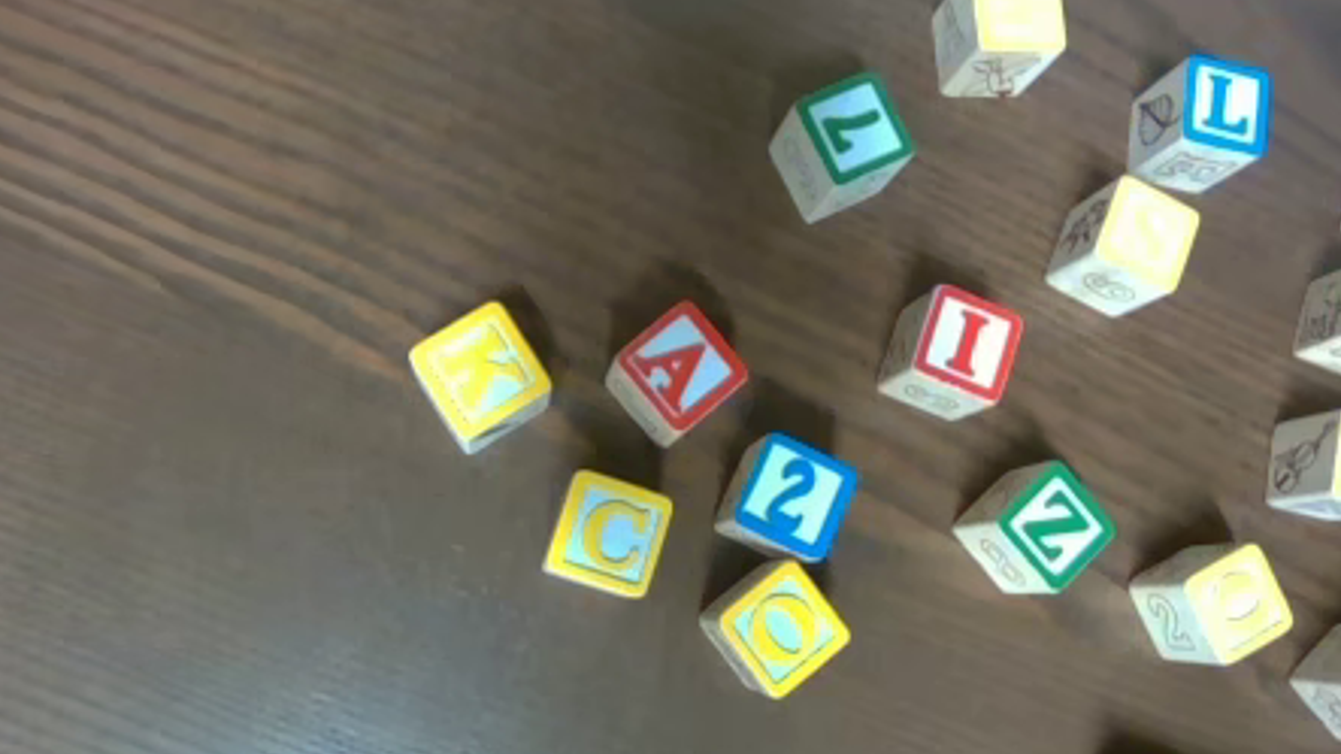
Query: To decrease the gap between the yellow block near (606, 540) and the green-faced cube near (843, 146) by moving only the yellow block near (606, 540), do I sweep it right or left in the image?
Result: right
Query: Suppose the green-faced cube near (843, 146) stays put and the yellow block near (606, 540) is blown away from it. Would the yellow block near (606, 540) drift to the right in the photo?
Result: no
